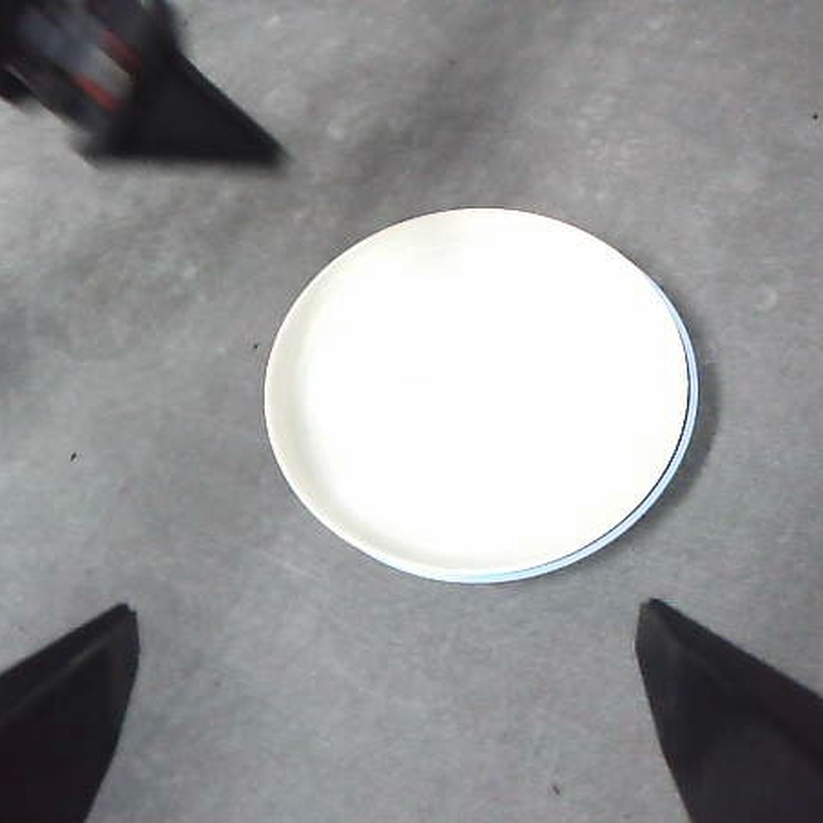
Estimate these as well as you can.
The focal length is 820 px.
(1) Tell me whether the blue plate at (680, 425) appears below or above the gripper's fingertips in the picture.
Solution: The blue plate at (680, 425) appears above the gripper's fingertips in the picture.
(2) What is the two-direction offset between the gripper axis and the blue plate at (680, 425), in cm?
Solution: The in-plane displacement from the gripper axis to the blue plate at (680, 425) amounts to 13.2 centimeters to the right and 5.9 centimeters down.
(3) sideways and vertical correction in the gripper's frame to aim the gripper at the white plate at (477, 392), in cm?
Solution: Shift 4.6 centimeters to the right and 6.1 centimeters down.
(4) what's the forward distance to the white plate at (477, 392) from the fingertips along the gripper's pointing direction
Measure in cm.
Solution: 29.8 centimeters or so.
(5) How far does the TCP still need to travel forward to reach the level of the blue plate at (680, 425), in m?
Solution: Roughly 0.243 meters ahead of the tips.
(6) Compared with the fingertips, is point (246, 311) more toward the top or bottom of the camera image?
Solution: Point (246, 311) is closer to the top edge than the fingertips.
